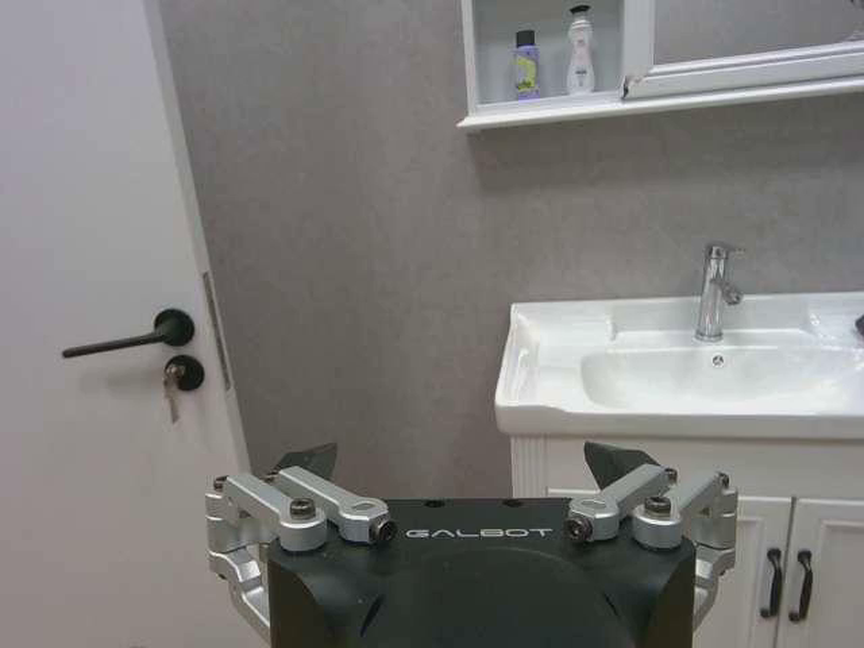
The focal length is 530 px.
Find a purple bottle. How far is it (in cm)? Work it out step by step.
Position in the image: (527, 61)
Endpoints: (525, 30), (527, 99)
Size in pixels = sqrt((527 - 525)^2 + (99 - 30)^2) = 69 px
Actual size: about 12.1 cm
Depth = focal length * actual size / size in pixels = 530 * 12.1 / 69 = 92.9 cm
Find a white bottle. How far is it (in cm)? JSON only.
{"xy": [581, 74], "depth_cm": 94.0}
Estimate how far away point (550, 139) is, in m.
1.052
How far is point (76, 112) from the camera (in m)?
0.627
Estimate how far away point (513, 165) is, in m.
1.079
